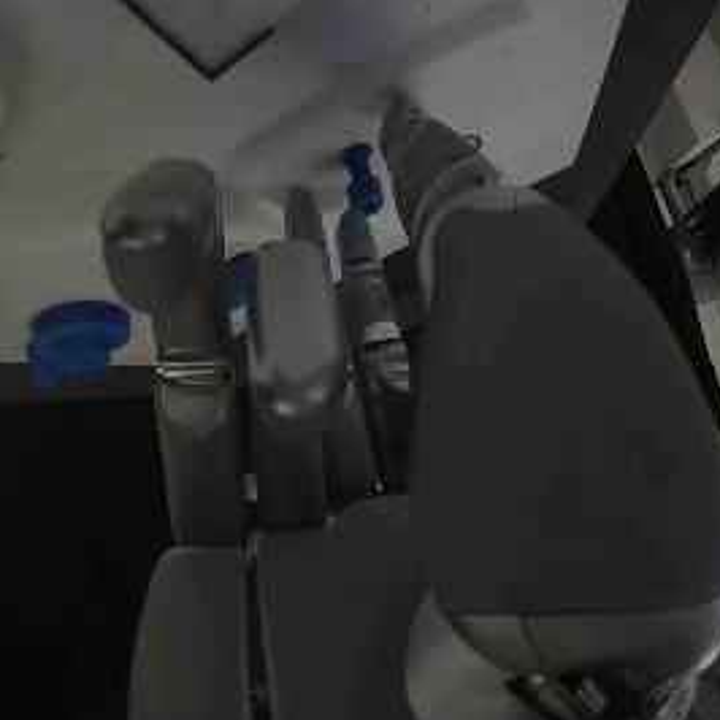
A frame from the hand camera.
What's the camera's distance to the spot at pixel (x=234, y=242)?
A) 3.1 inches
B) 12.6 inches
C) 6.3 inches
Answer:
C)
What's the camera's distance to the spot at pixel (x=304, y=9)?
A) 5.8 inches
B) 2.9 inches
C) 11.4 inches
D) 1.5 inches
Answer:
B)
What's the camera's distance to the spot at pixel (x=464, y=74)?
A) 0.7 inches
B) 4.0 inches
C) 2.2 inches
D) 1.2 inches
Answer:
B)
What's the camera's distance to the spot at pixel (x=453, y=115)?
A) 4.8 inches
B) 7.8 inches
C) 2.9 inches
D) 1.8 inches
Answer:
A)
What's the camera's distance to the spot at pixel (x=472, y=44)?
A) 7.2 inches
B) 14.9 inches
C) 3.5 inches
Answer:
C)
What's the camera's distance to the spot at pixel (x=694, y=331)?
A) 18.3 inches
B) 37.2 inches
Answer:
B)
